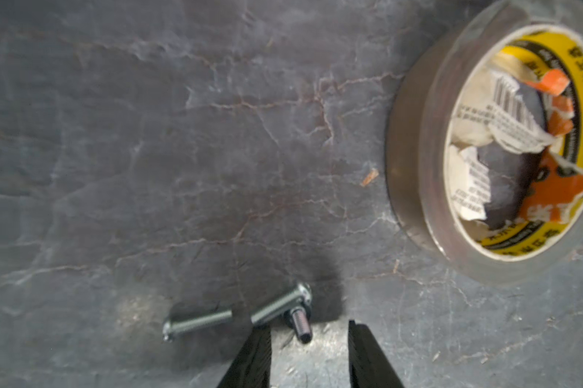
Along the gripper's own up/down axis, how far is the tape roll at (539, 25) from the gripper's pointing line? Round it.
Up by 10 cm
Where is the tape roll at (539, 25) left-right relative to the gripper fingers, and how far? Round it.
Right by 8 cm
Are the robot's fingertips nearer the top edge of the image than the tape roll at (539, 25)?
No
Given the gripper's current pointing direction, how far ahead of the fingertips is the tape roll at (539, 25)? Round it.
4 cm
